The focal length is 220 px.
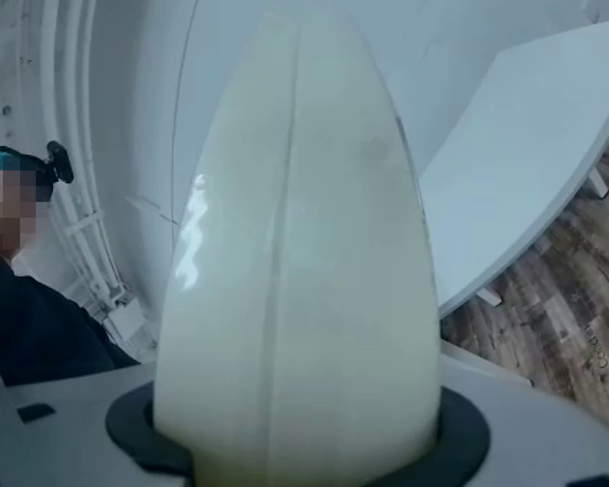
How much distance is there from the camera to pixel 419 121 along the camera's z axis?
2.707 ft

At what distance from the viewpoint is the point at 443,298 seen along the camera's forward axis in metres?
0.396

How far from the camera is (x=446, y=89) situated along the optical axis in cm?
71.3

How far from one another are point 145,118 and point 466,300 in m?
1.878

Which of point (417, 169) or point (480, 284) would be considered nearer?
point (480, 284)

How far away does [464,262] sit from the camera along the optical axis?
15.50 inches

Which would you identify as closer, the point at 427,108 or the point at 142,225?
the point at 427,108

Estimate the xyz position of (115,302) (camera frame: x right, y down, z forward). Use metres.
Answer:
(-2.538, 0.822, 2.269)

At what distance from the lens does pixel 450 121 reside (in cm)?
78.2

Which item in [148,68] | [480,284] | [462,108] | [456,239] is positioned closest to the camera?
[480,284]

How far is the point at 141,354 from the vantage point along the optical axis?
12.339ft

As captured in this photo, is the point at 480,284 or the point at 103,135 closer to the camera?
the point at 480,284

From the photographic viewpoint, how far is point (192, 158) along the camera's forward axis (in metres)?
1.247

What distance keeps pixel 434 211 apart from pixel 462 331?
937 mm

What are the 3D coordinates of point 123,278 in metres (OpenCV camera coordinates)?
(-2.769, 0.557, 2.689)

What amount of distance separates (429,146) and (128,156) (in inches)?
81.85

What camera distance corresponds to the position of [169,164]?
1.311 meters

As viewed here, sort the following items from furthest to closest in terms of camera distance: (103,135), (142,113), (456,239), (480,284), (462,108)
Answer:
(103,135) > (142,113) > (462,108) > (456,239) > (480,284)

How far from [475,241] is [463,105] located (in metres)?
0.748

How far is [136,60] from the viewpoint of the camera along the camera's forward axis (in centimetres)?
90.3

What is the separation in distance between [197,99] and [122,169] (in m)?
1.085

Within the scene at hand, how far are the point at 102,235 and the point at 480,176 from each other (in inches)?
100.56

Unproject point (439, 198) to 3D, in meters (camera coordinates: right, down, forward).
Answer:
(0.449, -0.148, 0.654)
